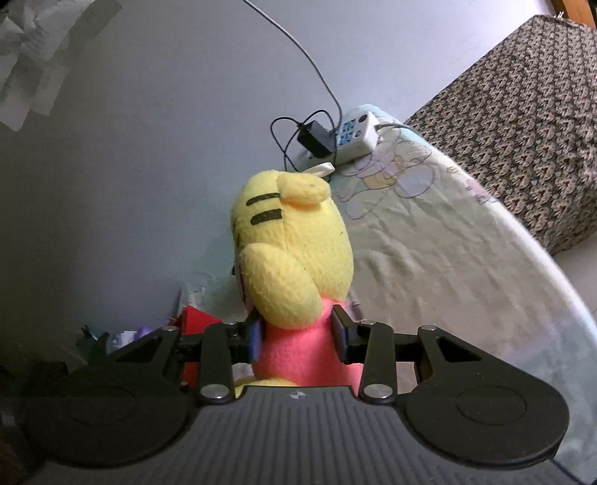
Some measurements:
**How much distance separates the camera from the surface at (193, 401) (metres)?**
Approx. 0.052m.

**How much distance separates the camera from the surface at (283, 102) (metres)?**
Approx. 0.589m.

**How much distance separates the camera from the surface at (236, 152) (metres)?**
Approx. 0.645m.

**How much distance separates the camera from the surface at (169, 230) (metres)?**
Approx. 0.737m.

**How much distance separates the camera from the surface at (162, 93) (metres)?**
Approx. 0.514m.

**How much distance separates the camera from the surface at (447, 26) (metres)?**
Approx. 0.494m.

